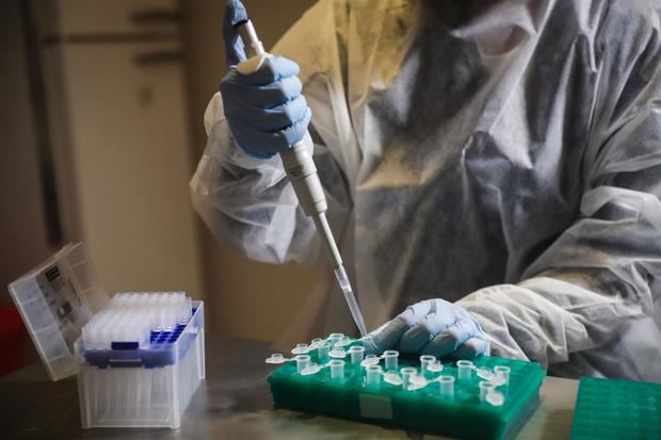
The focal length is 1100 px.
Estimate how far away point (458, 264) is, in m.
1.091
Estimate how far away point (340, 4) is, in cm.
118.3
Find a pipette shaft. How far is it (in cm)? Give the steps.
Location: (308, 186)
Endpoints: (242, 22), (364, 336)
Apparent size = √((364 − 242)² + (336 − 22)²) = 337 px
Physical size ≈ 27.7 cm
Distance = focal length × physical size / apparent size = 1100 × 27.7 / 337 = 90.4 cm
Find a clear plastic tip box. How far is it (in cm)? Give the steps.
Location: (114, 343)
Endpoints: (20, 277), (189, 398)
Apparent size = √((189 − 20)² + (398 − 277)²) = 208 px
Physical size ≈ 16.0 cm
Distance = focal length × physical size / apparent size = 1100 × 16.0 / 208 = 84.6 cm
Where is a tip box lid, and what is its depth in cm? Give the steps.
Location: (59, 306)
Endpoints: (50, 377), (67, 244)
Apparent size = √((67 − 50)² + (377 − 244)²) = 134 px
Physical size ≈ 11.3 cm
Distance = focal length × physical size / apparent size = 1100 × 11.3 / 134 = 92.8 cm
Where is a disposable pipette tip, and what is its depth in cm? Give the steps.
Location: (350, 298)
Endpoints: (338, 265), (365, 336)
Apparent size = √((365 − 338)² + (336 − 265)²) = 76 px
Physical size ≈ 6.4 cm
Distance = focal length × physical size / apparent size = 1100 × 6.4 / 76 = 92.6 cm
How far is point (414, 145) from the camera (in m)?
1.107
